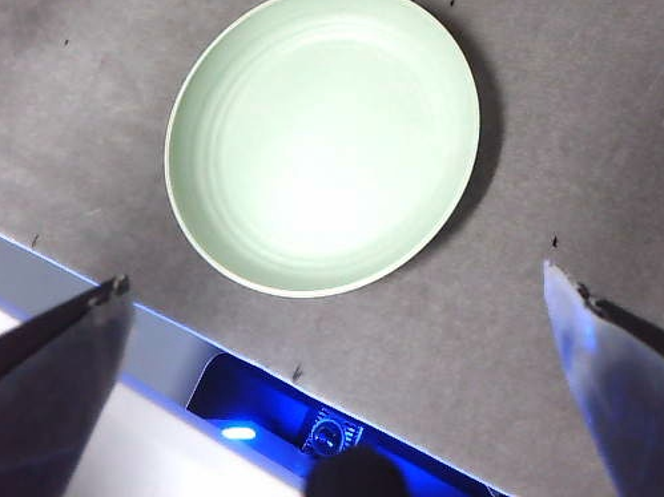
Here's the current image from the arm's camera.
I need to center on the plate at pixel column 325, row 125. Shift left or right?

Left

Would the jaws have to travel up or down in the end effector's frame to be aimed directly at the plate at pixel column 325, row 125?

Down

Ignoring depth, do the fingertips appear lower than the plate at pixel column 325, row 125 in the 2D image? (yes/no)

Yes

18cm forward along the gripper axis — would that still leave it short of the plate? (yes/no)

Yes

